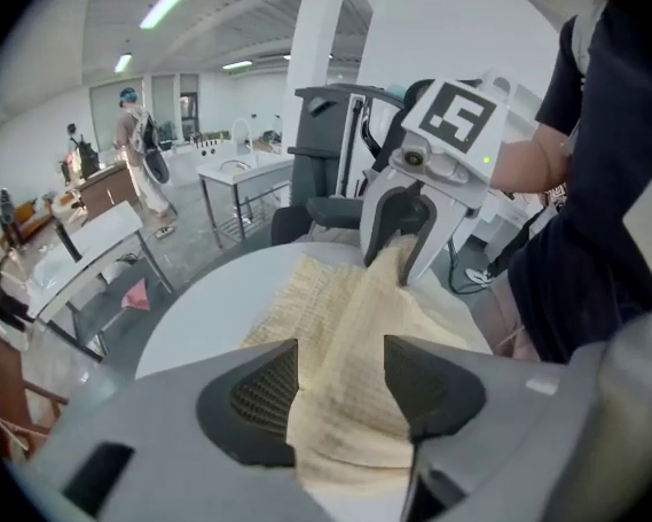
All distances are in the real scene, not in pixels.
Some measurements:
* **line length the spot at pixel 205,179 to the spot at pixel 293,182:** 75 cm
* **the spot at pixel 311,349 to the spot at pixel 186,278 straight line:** 162 cm
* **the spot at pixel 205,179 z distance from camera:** 114 cm
